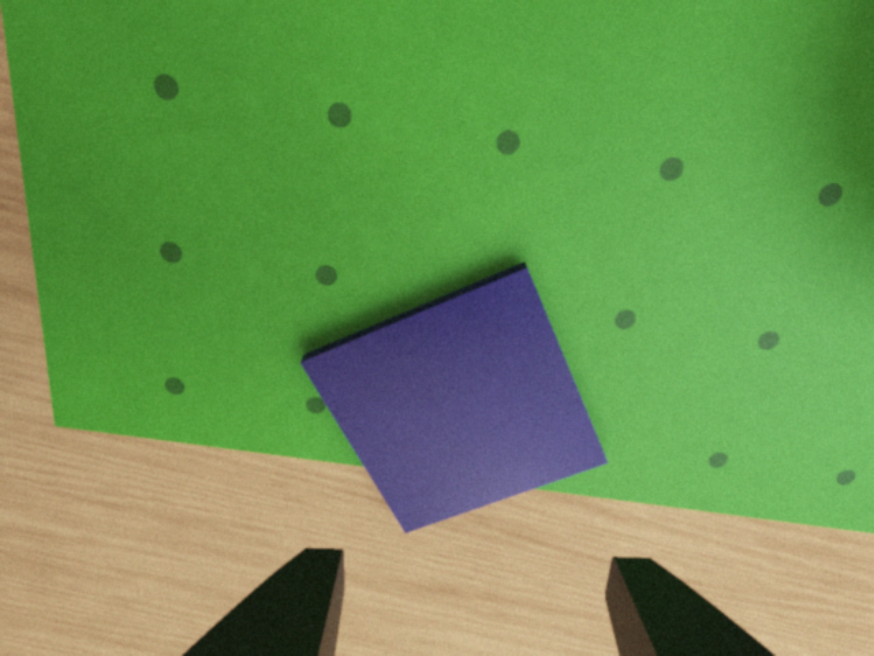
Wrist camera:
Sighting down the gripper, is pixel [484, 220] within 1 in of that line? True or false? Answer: False.
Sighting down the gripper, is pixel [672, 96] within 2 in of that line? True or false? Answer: False.
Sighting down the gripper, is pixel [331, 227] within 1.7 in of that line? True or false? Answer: False.
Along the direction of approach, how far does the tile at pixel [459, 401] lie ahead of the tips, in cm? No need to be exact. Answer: About 5 cm.
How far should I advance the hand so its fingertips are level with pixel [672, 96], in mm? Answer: About 57 mm.
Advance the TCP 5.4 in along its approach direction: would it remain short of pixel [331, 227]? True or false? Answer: False.
